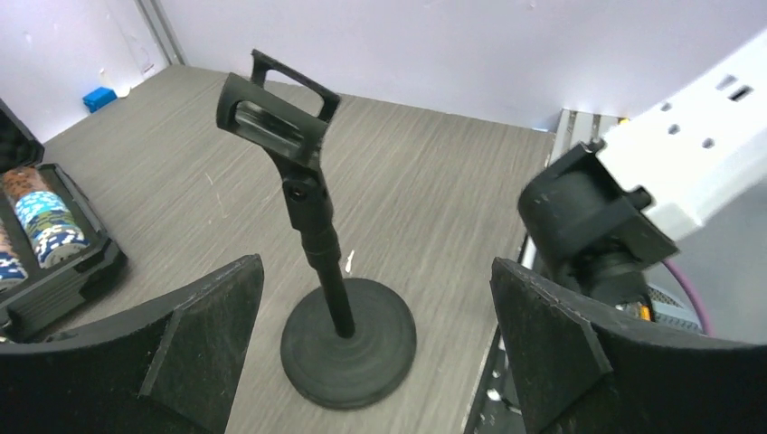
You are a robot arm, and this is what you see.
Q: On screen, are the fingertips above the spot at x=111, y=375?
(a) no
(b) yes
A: b
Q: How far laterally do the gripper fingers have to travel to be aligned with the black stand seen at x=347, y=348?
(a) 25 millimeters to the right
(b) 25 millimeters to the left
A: b
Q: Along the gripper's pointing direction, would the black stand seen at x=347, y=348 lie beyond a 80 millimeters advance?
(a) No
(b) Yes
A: a
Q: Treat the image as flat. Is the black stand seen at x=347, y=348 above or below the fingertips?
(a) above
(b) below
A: b
